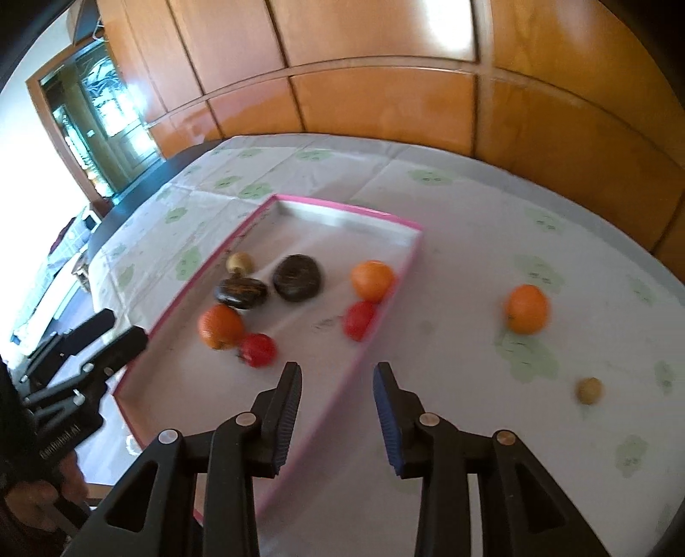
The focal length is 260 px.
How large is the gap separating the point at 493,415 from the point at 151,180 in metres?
1.001

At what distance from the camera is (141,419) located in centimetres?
19.2

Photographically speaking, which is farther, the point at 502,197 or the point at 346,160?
the point at 346,160

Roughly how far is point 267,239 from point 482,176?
1.025 feet

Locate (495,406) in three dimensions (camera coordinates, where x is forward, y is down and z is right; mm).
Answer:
(162, 82, 121)

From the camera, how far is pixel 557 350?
0.561 feet

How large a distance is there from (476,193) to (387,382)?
0.303 meters

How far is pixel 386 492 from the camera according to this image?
143mm

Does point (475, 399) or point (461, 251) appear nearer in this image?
point (475, 399)

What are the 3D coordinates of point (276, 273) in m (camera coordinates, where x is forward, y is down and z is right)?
(0.229, -0.022, -0.054)

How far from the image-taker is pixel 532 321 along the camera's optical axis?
0.167 metres

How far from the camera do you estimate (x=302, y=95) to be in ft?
1.440

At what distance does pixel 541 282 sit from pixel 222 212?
0.437 metres

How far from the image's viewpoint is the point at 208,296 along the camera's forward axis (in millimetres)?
265

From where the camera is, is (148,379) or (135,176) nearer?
(148,379)

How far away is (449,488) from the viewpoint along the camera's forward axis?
51mm

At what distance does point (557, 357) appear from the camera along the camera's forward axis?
16.8cm

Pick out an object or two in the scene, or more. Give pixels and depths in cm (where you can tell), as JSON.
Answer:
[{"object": "pink-rimmed tray", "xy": [385, 219], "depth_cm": 24.7}, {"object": "small tan fruit", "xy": [589, 390]}]
